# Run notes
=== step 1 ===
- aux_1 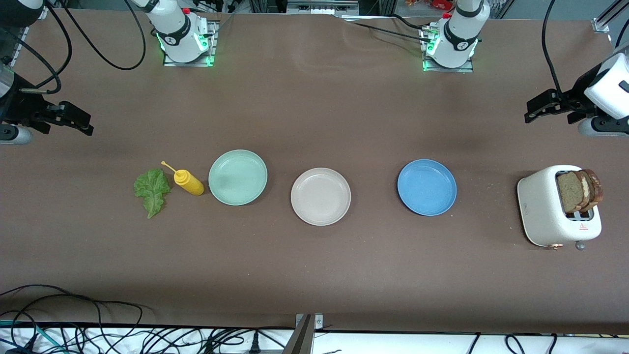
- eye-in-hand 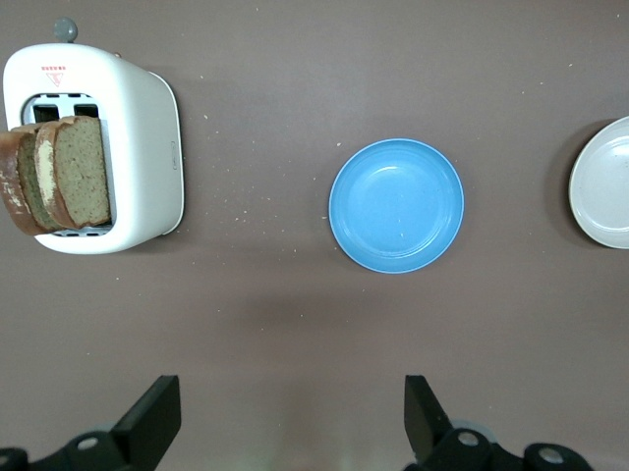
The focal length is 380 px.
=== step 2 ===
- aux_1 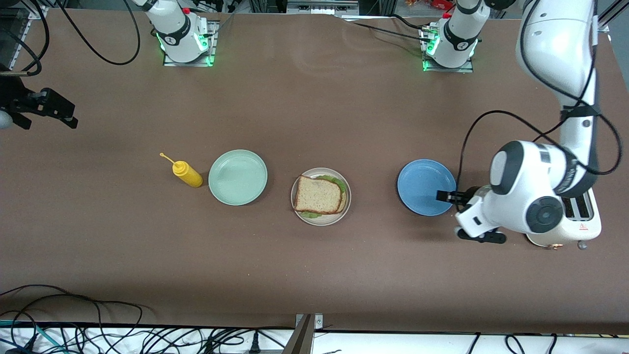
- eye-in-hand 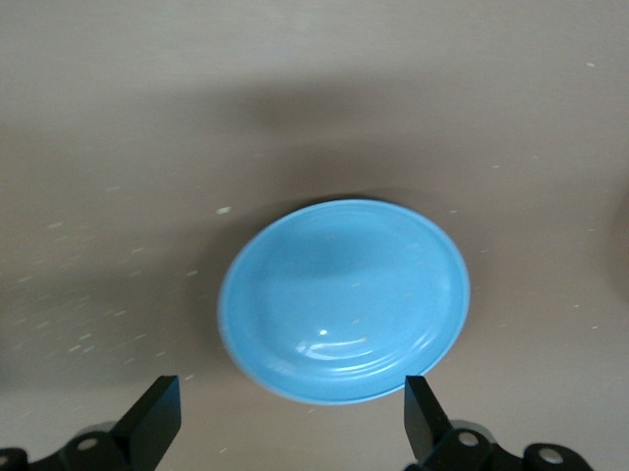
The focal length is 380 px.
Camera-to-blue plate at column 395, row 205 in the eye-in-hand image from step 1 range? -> around 57.3 cm
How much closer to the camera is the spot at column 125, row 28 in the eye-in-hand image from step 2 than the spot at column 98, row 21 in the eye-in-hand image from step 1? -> 29.0 cm
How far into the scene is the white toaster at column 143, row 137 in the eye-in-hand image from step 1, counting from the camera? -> around 42.7 cm
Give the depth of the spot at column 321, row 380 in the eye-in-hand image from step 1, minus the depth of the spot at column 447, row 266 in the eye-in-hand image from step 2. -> 33.2 cm
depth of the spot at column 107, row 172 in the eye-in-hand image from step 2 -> around 26.8 cm
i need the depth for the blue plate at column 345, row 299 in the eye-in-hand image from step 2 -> around 32.2 cm
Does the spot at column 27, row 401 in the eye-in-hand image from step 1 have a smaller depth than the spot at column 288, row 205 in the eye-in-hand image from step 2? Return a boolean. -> false
